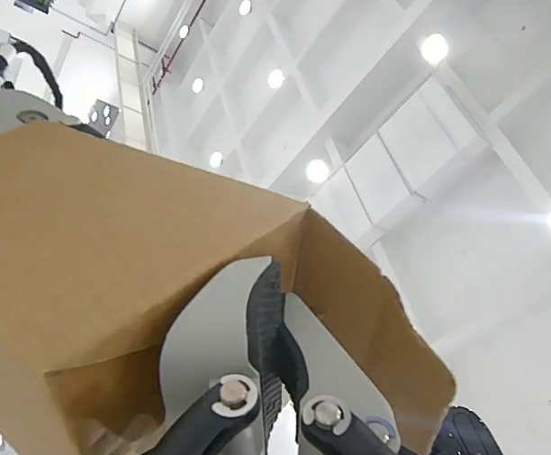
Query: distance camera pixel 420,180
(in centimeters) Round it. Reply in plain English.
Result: Pixel 420,180 has a depth from the camera of 684 cm.
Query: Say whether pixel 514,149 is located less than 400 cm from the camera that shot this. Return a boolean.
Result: False
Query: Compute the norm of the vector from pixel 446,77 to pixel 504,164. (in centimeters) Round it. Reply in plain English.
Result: The vector from pixel 446,77 to pixel 504,164 has a length of 161 cm.
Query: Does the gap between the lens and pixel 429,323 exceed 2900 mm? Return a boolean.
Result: True
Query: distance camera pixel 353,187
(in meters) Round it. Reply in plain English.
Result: Pixel 353,187 appears at a camera distance of 7.57 m.
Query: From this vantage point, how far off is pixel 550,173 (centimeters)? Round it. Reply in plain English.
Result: Pixel 550,173 lies at roughly 616 cm from the camera.
